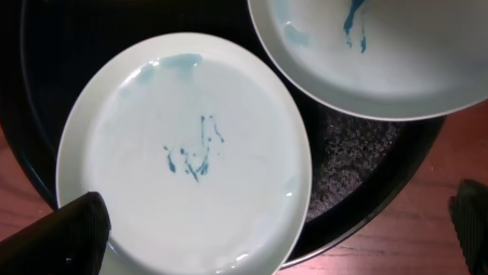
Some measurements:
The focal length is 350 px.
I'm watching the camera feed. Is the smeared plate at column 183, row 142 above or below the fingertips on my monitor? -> above
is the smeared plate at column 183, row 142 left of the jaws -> yes
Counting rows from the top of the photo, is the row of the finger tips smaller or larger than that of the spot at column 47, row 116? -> larger
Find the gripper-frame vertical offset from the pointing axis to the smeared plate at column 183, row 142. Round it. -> down by 7 cm
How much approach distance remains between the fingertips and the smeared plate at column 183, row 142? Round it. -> 14 cm
